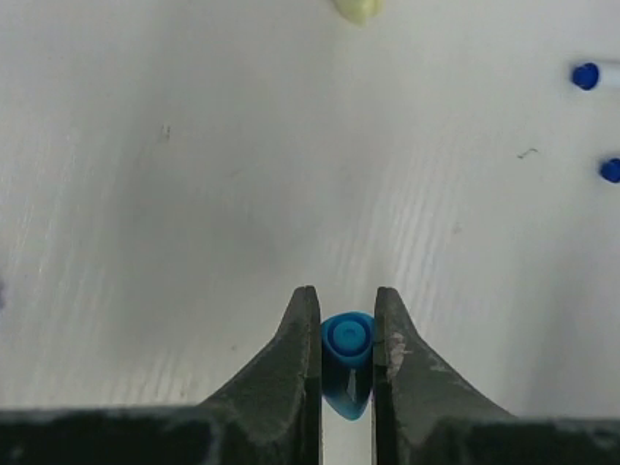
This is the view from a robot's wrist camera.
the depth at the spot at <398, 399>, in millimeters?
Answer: 79
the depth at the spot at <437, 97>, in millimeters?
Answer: 175
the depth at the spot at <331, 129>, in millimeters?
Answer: 163
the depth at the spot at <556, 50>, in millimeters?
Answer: 190
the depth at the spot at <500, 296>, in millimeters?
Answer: 203
